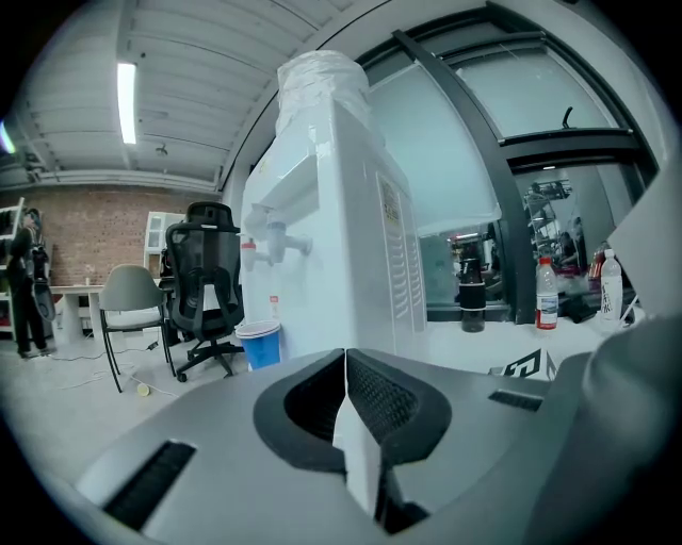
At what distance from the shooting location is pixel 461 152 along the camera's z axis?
0.532 m

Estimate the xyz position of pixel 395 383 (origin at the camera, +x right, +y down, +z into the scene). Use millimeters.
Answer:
(23, 49, 60)

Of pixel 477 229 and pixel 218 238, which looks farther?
pixel 218 238

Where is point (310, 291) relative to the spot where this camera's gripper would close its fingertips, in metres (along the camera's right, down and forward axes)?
(-0.050, -0.028, 0.097)

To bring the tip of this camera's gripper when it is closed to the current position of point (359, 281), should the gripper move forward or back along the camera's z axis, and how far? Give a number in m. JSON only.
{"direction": "forward", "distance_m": 0.034}

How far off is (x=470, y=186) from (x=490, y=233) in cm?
22.3

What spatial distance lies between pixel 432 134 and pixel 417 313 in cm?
90.2

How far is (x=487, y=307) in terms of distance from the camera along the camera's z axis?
1.623 ft

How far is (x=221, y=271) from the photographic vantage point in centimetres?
89.4

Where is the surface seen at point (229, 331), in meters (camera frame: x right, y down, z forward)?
(-0.717, 0.379, 0.864)

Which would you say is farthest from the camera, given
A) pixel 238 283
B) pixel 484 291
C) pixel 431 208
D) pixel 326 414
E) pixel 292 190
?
pixel 238 283

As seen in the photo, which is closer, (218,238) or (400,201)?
(400,201)

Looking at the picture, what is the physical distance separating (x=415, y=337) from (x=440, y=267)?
64.6cm

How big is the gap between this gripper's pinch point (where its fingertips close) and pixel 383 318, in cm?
7.4

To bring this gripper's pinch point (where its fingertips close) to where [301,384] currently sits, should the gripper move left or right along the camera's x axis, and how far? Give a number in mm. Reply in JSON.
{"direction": "left", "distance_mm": 27}

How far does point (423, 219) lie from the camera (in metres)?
0.696

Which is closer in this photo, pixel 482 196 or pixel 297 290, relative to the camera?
pixel 297 290

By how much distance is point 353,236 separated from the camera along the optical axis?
5.62 inches

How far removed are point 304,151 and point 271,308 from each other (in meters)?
0.253

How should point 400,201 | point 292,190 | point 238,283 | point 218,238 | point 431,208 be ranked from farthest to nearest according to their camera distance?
point 238,283 → point 218,238 → point 431,208 → point 400,201 → point 292,190

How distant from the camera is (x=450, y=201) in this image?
60.5 cm

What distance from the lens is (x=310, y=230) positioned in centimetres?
20.5

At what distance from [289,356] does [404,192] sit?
375 millimetres

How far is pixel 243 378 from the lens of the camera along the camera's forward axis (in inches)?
2.50

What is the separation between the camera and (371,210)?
0.174 metres

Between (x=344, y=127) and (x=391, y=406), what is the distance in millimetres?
252

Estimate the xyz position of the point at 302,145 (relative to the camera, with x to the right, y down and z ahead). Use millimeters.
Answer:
(-50, -155, 164)
